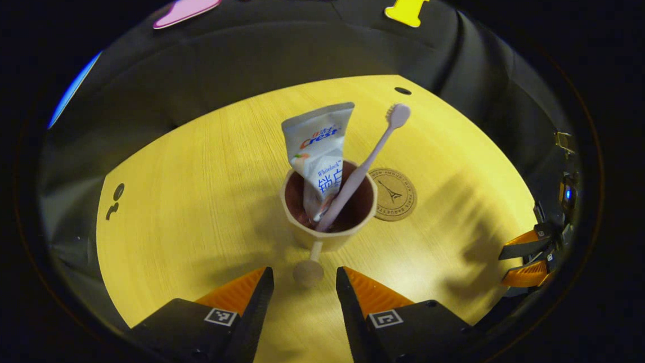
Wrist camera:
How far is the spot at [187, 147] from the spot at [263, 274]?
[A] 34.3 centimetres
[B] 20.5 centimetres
[A]
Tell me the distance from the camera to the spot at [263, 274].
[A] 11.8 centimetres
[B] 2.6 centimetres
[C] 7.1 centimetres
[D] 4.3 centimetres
[A]
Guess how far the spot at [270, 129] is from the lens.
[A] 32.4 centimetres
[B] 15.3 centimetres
[A]
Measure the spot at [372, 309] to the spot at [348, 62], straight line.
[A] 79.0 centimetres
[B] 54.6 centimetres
[B]
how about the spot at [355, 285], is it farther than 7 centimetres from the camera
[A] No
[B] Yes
[B]
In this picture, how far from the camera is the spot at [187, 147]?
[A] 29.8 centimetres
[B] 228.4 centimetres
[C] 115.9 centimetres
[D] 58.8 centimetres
[A]
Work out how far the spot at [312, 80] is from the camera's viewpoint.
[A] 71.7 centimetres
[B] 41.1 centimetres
[B]
